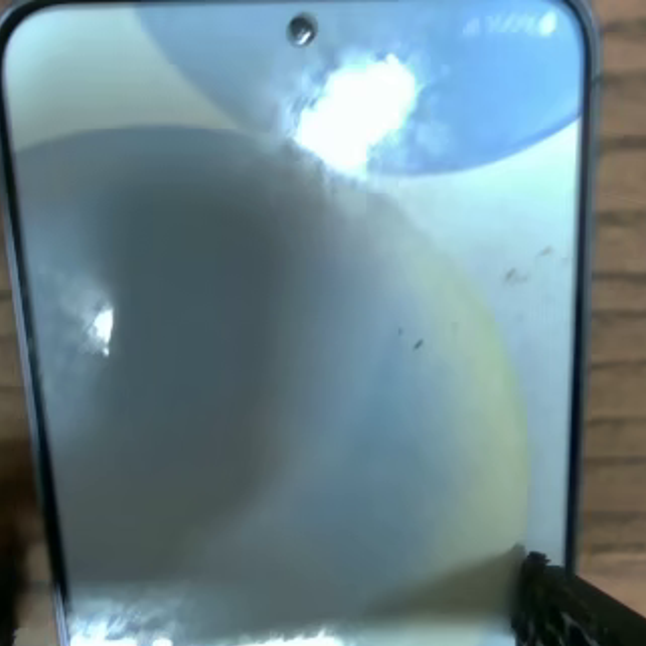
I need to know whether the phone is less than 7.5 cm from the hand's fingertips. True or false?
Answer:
True.
